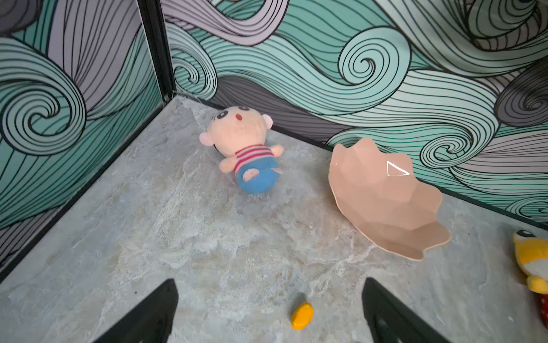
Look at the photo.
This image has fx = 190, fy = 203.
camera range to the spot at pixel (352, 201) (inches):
16.8
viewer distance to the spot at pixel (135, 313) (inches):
2.8
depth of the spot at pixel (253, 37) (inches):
15.7
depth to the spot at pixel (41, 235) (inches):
11.0
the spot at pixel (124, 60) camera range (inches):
15.0
